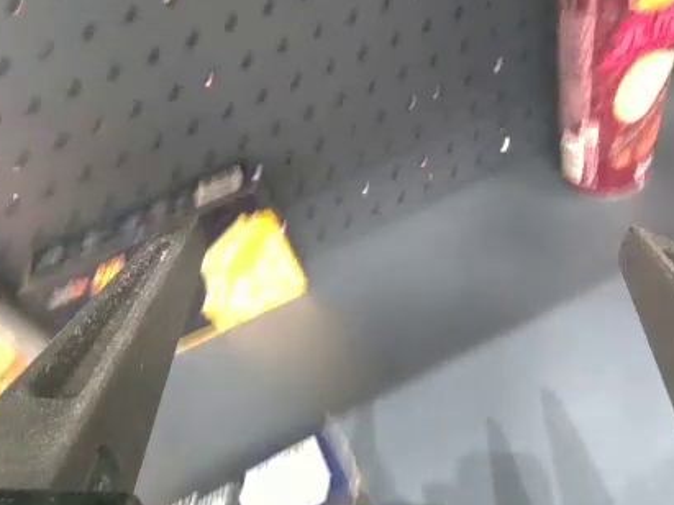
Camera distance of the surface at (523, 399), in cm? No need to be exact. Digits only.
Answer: 32
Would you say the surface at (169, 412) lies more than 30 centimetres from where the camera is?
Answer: Yes
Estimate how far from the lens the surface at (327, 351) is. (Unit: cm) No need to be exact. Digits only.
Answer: 38
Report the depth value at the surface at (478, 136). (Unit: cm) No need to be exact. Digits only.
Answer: 43
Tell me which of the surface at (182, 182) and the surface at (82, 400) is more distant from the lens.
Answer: surface at (182, 182)
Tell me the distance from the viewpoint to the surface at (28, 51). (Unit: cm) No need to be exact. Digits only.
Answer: 30
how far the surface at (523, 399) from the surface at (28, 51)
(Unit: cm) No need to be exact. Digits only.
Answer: 35
